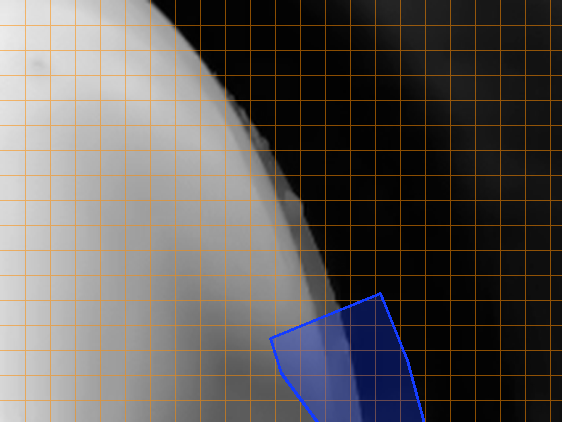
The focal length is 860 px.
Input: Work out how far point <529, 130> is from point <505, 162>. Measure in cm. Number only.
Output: 1.2
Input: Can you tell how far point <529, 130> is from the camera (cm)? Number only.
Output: 23.2
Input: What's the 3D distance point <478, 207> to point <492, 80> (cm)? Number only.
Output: 3.7
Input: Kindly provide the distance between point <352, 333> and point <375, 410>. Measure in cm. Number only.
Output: 1.9
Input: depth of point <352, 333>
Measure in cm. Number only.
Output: 21.4
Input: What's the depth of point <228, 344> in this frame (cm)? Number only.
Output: 10.2
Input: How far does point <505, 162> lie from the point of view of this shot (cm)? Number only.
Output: 22.9
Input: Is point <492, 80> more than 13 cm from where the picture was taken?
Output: yes
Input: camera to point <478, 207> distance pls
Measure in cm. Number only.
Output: 22.5
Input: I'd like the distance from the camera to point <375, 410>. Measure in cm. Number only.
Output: 21.0
